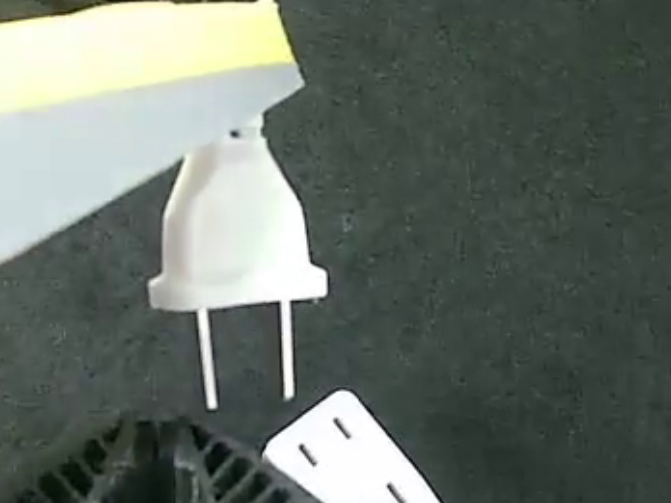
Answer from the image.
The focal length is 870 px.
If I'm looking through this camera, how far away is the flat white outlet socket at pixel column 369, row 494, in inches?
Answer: 8.8
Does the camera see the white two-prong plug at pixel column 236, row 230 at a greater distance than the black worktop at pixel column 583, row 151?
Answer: No
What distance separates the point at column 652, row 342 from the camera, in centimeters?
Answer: 27.5
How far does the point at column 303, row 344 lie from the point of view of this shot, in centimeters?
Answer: 26.2
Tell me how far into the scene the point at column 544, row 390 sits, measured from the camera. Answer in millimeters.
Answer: 263
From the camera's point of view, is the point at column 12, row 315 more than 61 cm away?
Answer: No
